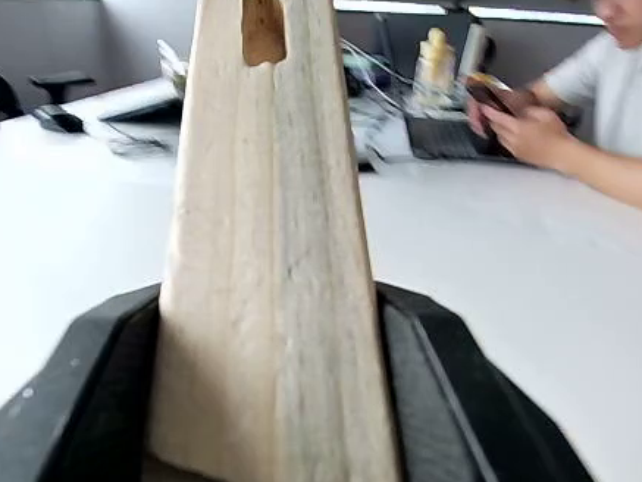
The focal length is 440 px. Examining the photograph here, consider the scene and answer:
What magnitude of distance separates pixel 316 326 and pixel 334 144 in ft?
0.134

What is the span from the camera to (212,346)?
0.075 m

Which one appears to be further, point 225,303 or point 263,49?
point 263,49

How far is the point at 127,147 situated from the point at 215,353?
0.792 m

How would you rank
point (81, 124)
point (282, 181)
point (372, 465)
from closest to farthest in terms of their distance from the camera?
point (372, 465) → point (282, 181) → point (81, 124)

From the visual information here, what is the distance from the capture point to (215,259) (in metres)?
0.083

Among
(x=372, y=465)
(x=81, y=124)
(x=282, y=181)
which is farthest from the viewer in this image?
(x=81, y=124)

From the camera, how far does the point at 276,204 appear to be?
0.088m

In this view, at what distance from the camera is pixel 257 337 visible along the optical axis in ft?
0.247

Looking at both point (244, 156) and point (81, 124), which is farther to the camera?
point (81, 124)

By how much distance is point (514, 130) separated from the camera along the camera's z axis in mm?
736

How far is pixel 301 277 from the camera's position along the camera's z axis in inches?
3.17

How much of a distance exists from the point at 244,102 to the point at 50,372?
0.068 meters

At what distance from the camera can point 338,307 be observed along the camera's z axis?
0.077m

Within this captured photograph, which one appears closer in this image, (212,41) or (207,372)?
(207,372)

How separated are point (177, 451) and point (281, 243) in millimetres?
40

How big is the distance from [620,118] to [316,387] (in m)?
0.923

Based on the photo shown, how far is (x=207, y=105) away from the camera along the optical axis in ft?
0.331

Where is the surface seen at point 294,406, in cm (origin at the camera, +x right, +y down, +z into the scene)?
(-0.4, 2.6, 6.9)

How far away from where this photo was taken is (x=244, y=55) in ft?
0.350

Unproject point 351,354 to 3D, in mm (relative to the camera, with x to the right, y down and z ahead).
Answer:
(5, 19, 73)

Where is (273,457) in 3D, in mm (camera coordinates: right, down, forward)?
(-7, 33, 66)

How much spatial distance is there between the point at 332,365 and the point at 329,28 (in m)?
0.081
